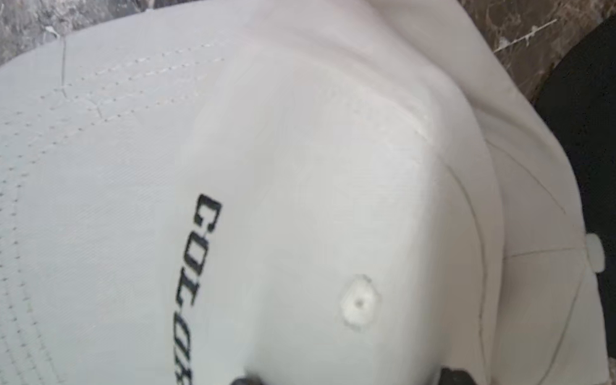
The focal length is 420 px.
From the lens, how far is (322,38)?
0.346ft

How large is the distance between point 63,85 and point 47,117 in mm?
12

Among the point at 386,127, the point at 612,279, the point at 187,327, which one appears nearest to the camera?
the point at 386,127

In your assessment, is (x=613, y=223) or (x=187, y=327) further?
(x=613, y=223)

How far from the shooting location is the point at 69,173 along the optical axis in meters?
0.161

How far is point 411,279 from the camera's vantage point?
8.1 cm

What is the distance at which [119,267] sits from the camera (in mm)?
165

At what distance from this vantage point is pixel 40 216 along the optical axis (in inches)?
6.44

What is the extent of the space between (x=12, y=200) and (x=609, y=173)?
24.3 cm

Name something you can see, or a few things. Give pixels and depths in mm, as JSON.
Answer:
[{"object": "off-white COLORADO cap", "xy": [67, 239], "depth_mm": 164}]

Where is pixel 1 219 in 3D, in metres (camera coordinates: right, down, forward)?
(-0.110, 0.008, 0.166)

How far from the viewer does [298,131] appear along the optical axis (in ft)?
0.323

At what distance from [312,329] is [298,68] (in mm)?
58

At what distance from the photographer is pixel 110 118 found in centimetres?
15.7

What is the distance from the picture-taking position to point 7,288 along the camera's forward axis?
0.169 metres

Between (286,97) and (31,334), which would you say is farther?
(31,334)

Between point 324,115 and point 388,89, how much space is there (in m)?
0.016

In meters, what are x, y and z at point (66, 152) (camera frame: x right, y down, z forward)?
(-0.087, -0.014, 0.161)
